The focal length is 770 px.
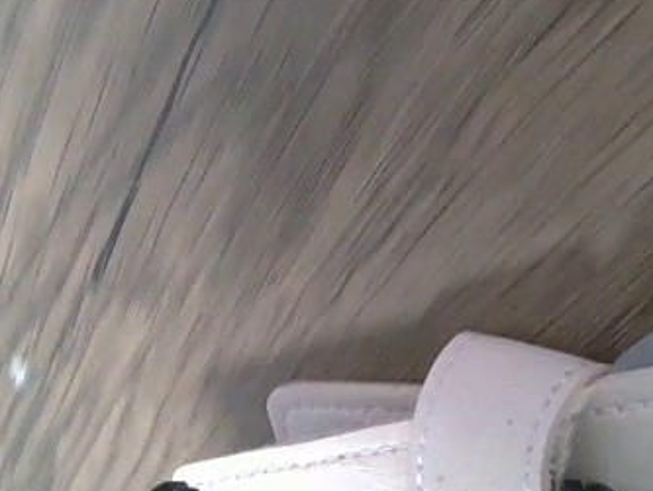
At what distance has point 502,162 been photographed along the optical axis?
9.7cm

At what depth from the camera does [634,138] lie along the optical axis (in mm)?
88

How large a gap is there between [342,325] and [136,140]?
4.6 centimetres

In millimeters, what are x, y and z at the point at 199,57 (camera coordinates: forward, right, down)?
(116, -19, -28)

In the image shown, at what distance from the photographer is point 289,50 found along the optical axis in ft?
0.353

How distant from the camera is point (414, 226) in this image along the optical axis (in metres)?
0.107

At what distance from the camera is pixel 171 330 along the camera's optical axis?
0.465 feet

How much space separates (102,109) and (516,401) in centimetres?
8.4

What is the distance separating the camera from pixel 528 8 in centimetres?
8.9

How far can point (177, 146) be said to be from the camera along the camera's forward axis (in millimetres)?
125

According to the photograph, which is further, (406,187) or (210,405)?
(210,405)

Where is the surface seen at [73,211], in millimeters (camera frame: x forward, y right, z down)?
(144, -46, -6)

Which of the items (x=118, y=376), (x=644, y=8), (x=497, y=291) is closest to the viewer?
(x=644, y=8)

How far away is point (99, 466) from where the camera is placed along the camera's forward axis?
17.0 cm

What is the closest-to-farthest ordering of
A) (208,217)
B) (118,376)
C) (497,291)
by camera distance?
(497,291) → (208,217) → (118,376)

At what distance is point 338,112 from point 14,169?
73 millimetres

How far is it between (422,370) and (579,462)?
0.102 feet

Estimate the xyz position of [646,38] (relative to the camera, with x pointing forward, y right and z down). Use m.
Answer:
(0.083, 0.036, -0.023)

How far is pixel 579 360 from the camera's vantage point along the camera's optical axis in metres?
0.091

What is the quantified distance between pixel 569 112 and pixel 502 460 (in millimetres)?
42

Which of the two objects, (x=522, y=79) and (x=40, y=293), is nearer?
(x=522, y=79)

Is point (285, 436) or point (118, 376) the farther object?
point (118, 376)

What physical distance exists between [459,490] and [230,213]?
5.7 centimetres
